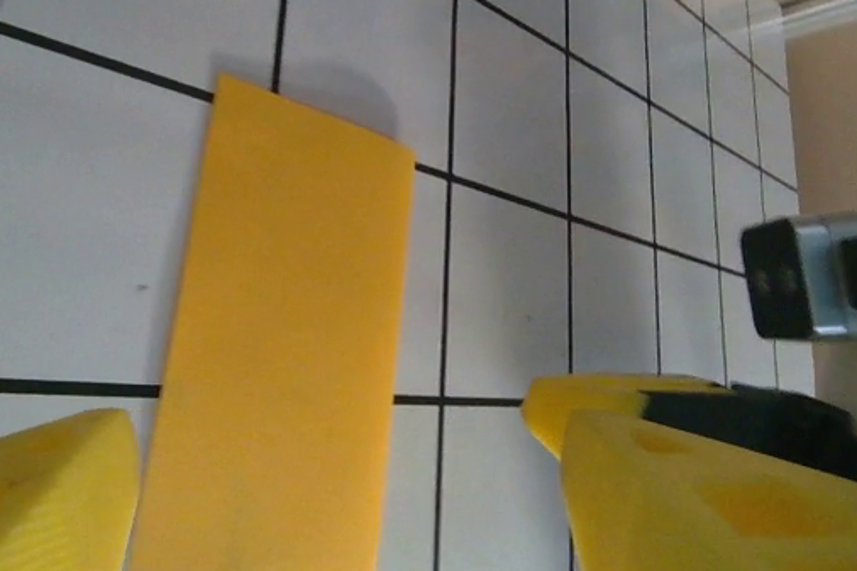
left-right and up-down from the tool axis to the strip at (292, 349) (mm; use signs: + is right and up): [-18, -84]
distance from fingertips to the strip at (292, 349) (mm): 151
